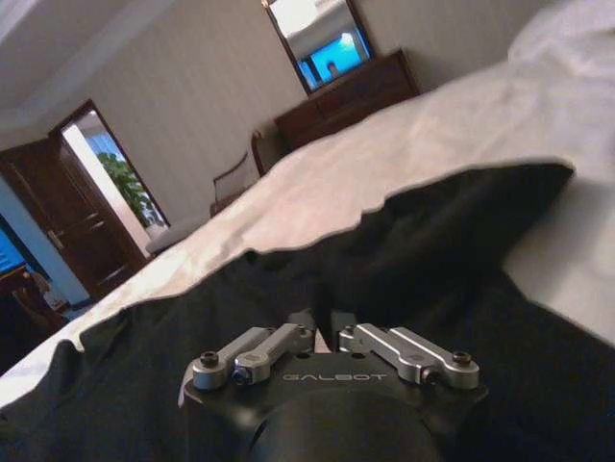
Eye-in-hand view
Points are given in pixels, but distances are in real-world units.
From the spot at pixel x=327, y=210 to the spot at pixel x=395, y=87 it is 258 centimetres.
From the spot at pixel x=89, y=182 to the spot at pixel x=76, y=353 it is 497 centimetres.
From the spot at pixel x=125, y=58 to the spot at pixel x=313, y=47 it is 208 centimetres.
